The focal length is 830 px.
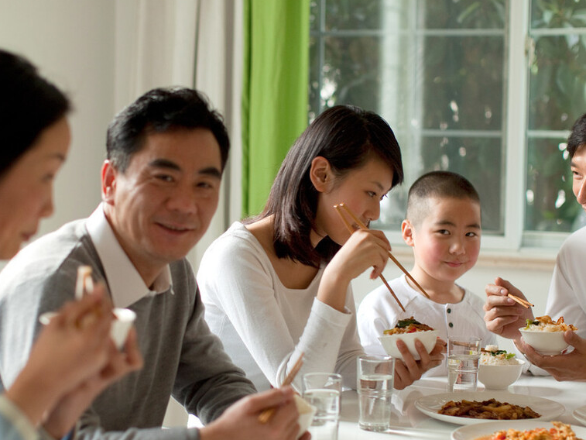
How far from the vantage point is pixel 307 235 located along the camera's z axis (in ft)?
7.47

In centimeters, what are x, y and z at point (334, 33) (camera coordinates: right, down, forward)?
(21, -95, 433)

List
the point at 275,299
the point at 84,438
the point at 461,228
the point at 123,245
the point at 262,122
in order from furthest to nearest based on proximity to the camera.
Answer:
the point at 262,122, the point at 461,228, the point at 275,299, the point at 123,245, the point at 84,438

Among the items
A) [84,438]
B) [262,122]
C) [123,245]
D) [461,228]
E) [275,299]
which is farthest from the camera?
[262,122]

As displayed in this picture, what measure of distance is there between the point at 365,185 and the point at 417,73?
2.13 m

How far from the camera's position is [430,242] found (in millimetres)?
2752

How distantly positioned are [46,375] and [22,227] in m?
0.23

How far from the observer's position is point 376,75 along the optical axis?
430 cm

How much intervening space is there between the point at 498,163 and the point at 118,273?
118 inches

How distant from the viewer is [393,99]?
4.28 m

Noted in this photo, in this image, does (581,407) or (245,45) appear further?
(245,45)

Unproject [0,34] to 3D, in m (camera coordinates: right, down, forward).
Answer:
(-1.28, -0.81, 3.59)

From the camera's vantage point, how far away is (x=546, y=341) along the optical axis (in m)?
2.09

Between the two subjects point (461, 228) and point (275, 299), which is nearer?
point (275, 299)

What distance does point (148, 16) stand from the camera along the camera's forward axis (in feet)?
14.0

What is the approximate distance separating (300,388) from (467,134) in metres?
2.81

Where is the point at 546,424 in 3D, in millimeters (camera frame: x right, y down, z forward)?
(523, 424, 1746)

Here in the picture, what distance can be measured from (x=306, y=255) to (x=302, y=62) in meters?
2.05

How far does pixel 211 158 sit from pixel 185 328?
0.38 metres

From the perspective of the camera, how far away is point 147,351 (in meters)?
1.64

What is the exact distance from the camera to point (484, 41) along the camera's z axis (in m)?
4.18

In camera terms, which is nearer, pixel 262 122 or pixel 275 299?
pixel 275 299

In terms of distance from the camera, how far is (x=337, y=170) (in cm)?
228
